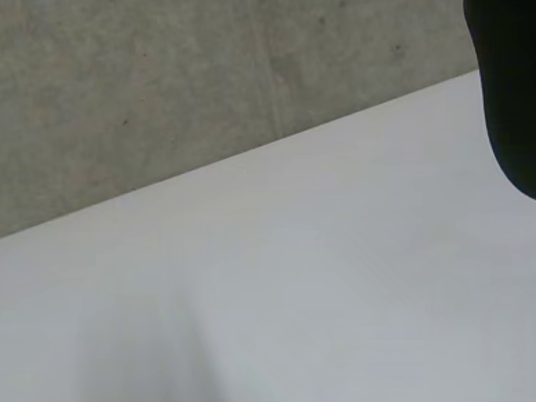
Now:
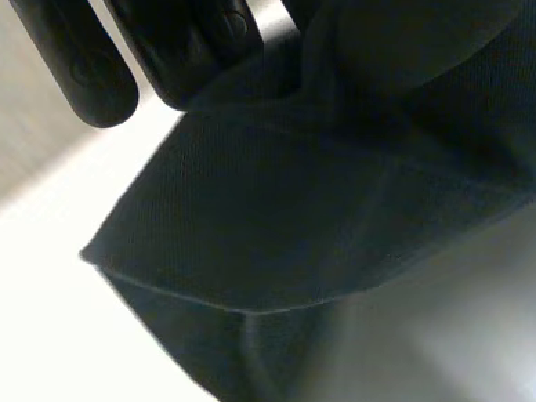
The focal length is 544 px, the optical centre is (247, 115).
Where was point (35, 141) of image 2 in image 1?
[70, 182]
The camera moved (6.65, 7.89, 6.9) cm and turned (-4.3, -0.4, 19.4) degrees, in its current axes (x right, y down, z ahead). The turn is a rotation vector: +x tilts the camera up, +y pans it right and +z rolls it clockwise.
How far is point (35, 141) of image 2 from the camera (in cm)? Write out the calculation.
Match in image 1: (70, 182)
Lens distortion: small
With the camera's turn undone = (70, 182) rotated by (4.3, 0.4, -19.4) degrees = (101, 195)
Parallax in x = 101 - 35 = 66 px
Pixels from centre = 101 - 247 = -146 px
Depth = (focal length · move right - pixels from centre · move ahead) / parallax = (544 · 6.65 - (-146) · 6.9) / 66 = (3617.6 - (-1007.4)) / 66 = 4625 / 66 = 70.1 cm
